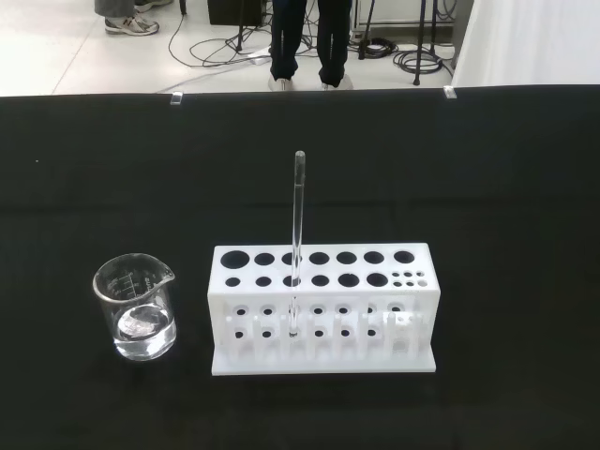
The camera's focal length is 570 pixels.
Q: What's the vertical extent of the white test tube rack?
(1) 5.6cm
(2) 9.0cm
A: (2) 9.0cm
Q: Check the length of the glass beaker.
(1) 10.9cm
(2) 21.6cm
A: (1) 10.9cm
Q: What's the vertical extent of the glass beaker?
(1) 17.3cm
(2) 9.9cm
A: (2) 9.9cm
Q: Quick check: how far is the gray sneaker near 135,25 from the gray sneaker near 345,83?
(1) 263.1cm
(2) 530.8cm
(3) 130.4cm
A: (3) 130.4cm
